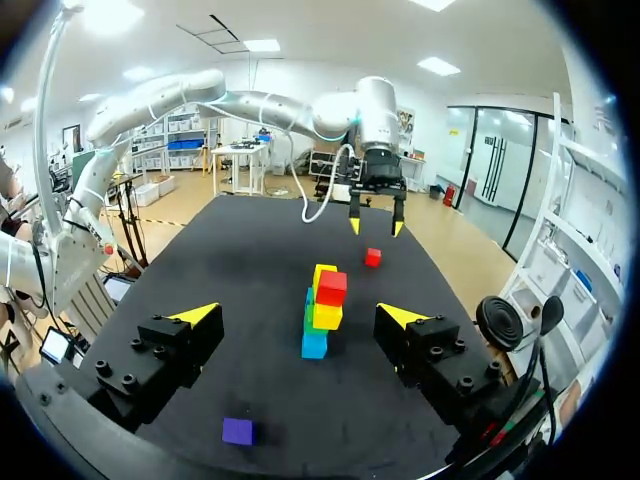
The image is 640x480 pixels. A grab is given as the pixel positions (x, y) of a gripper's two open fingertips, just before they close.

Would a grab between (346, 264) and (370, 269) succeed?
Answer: No

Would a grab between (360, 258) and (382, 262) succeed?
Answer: Yes

